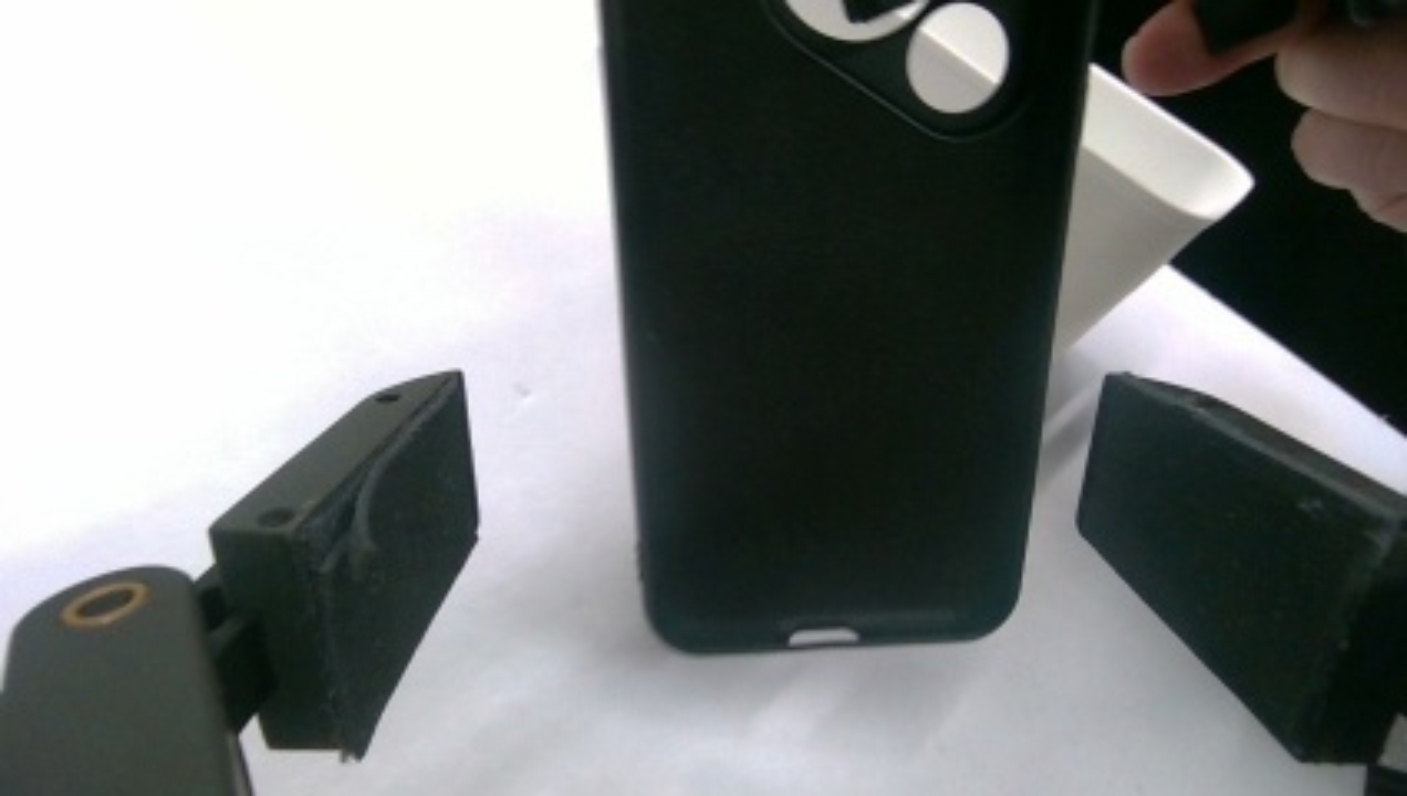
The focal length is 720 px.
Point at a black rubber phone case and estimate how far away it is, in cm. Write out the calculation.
Position in the image: (841, 217)
Endpoints: (625, 325), (1050, 325)
Size in pixels = 1050 - 625 = 425 px
True size ≈ 7.6 cm
Depth = focal length × true size / size in pixels = 720 × 7.6 / 425 = 12.9 cm
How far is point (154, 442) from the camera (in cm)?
16.5
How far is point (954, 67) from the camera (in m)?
0.241
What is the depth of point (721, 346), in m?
0.124
